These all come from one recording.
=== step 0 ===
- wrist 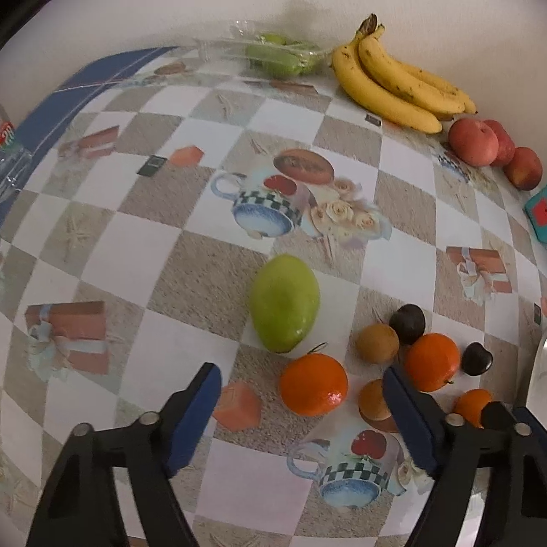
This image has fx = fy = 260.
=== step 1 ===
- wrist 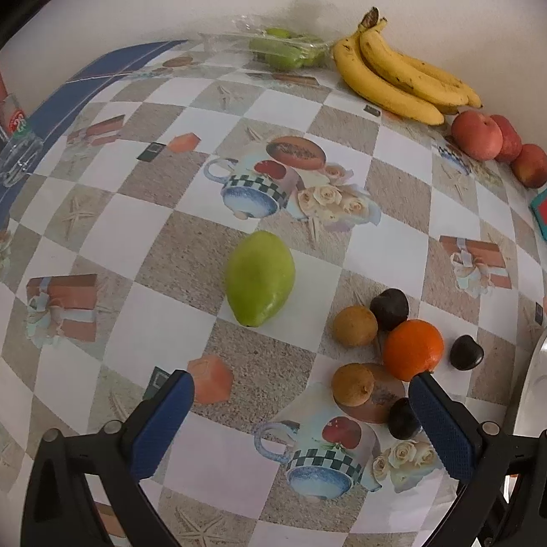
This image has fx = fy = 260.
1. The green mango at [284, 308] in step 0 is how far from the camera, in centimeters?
12.9 cm
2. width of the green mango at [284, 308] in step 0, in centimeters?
3.9 cm
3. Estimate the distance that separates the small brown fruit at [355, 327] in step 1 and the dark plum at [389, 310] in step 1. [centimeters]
2.6 cm
